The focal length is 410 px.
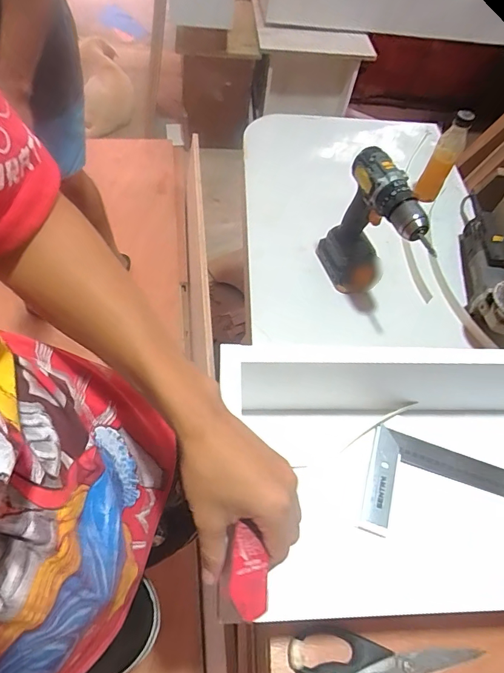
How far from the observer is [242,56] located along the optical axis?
191.9 cm

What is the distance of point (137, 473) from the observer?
0.420m

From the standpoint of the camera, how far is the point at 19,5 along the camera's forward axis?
0.697 metres

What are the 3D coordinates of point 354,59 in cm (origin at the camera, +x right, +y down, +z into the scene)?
(54.4, -146.6, 219.5)

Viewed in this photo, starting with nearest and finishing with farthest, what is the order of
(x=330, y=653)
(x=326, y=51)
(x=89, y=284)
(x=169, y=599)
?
(x=89, y=284), (x=330, y=653), (x=169, y=599), (x=326, y=51)

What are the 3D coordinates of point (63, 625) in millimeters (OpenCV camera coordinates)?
(-142, 218, 312)

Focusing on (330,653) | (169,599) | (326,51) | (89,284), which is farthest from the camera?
(326,51)

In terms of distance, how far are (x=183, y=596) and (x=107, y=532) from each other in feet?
2.781

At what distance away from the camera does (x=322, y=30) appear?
1968 millimetres

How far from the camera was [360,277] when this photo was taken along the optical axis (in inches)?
28.23

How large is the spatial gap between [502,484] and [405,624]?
21.8 centimetres

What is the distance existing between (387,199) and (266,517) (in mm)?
466

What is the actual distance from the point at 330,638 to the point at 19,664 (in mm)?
320

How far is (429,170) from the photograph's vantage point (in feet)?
2.822

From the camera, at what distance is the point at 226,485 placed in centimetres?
31.6

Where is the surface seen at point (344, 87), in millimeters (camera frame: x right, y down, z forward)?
(518, -1395, 2322)

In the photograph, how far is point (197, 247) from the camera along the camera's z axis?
5.061 feet

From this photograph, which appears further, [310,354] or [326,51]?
[326,51]

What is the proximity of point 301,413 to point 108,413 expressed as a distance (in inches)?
10.88

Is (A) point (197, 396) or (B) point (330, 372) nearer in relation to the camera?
(A) point (197, 396)

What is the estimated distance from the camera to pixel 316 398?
554 mm

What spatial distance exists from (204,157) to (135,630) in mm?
2041

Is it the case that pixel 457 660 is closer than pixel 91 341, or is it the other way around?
pixel 91 341
